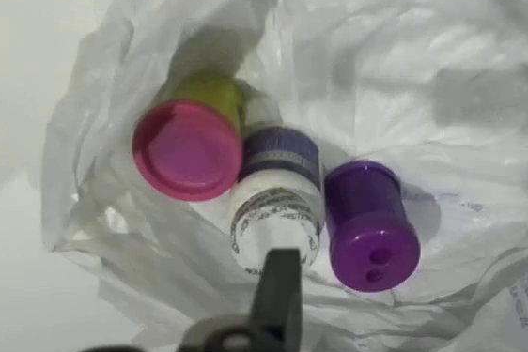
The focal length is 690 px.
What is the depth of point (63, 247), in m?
0.324
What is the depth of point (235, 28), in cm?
34.0
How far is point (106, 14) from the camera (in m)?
0.327
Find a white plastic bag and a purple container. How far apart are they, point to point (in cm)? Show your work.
White plastic bag: at (441, 41), depth ≈ 34.1 cm
Purple container: at (374, 237), depth ≈ 33.4 cm
Gap across the image ≈ 10.2 cm
Depth gap = 34.1 - 33.4 = 0.7 cm
Distance = √(gap across the image² + depth gap²) = √(10.2² + 0.7²) = 10.2 cm
